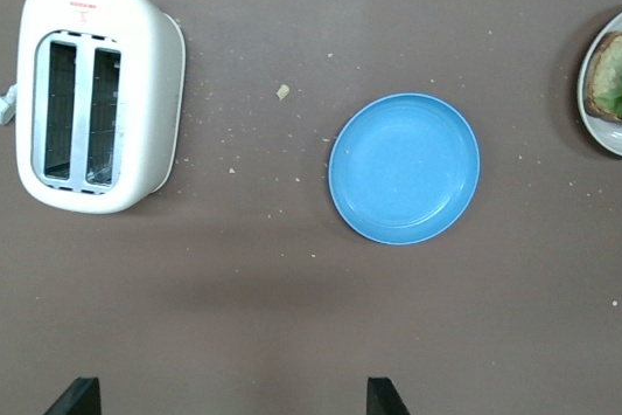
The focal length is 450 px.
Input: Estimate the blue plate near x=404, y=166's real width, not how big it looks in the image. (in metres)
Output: 0.197m
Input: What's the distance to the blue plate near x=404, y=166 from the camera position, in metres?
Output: 0.605m
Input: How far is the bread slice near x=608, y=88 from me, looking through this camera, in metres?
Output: 0.563m
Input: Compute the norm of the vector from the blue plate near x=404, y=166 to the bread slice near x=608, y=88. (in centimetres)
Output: 26.6cm
